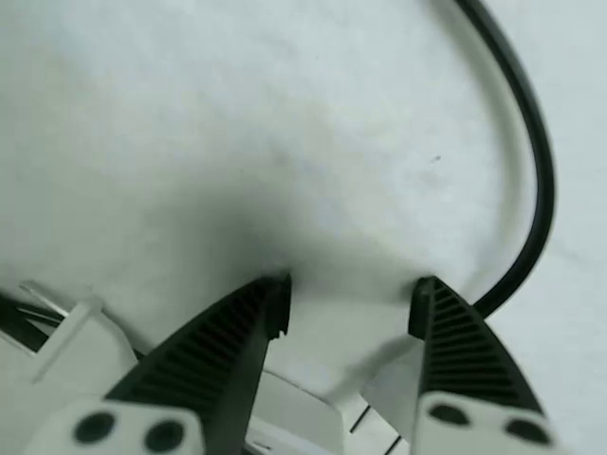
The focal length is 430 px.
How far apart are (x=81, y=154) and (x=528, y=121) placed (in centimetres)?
9.6

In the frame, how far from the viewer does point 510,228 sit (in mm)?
112

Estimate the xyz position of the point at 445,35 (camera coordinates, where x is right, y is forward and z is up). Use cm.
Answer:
(2.7, 8.1, 3.5)

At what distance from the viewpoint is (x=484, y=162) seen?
99mm

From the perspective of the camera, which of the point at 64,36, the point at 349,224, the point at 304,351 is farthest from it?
the point at 304,351

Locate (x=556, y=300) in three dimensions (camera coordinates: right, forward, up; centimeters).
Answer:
(7.6, 12.8, -2.3)

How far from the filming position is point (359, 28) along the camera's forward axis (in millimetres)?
81

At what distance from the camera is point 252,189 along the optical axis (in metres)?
0.104

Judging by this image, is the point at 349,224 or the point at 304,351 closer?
the point at 349,224

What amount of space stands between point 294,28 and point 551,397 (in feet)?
0.547

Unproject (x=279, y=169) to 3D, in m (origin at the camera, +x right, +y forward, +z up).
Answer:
(-0.004, 0.100, 0.012)

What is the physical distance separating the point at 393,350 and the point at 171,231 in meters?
0.088

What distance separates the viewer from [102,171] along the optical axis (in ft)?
0.331

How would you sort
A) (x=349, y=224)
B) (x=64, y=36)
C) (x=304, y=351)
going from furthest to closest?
1. (x=304, y=351)
2. (x=349, y=224)
3. (x=64, y=36)

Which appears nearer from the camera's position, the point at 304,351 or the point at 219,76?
the point at 219,76

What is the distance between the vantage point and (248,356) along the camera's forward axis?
10.2 centimetres

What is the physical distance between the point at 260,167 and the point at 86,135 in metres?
0.038

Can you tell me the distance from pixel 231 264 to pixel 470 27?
0.273 feet

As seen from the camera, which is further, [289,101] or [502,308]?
[502,308]

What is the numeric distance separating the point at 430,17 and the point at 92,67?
0.066 meters

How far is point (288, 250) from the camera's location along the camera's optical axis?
120 mm

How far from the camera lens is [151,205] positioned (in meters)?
0.108

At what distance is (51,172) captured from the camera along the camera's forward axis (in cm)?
10.2
